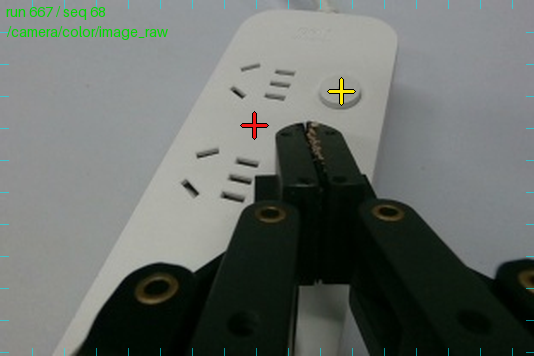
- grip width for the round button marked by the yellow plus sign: 1.4 cm
